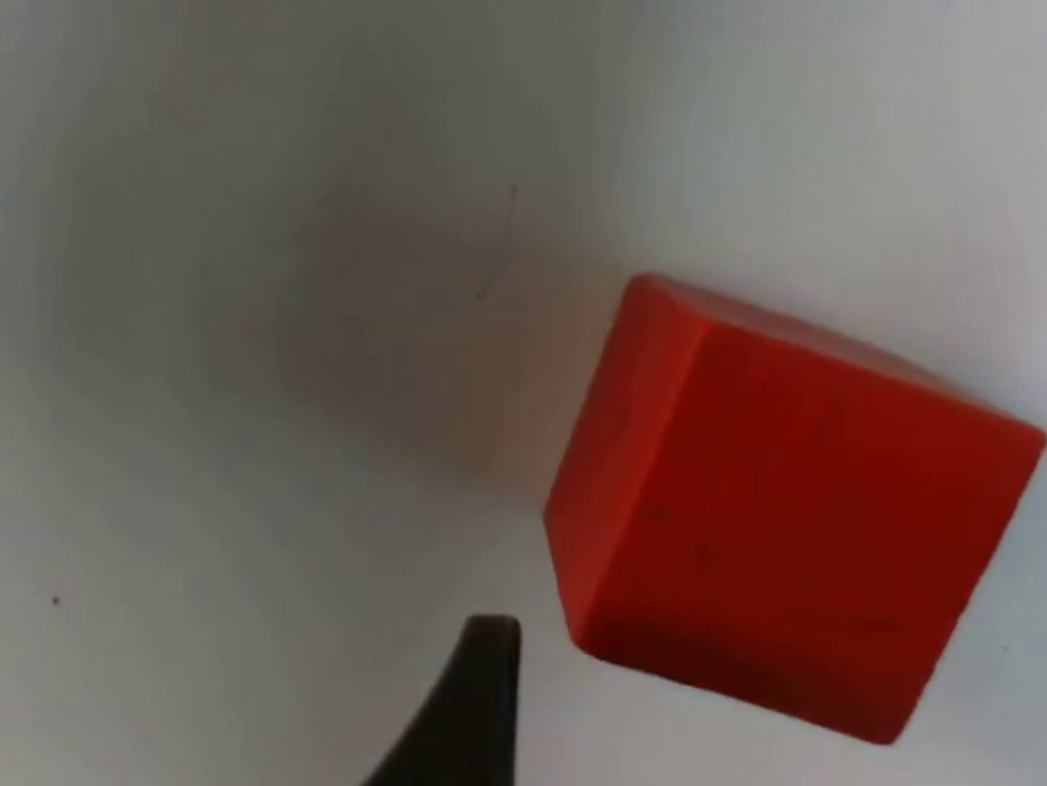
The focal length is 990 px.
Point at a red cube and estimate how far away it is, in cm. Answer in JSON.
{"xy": [779, 508], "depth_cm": 12.9}
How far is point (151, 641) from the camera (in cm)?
18.8
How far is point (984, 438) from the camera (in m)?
0.127
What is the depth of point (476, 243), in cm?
17.2
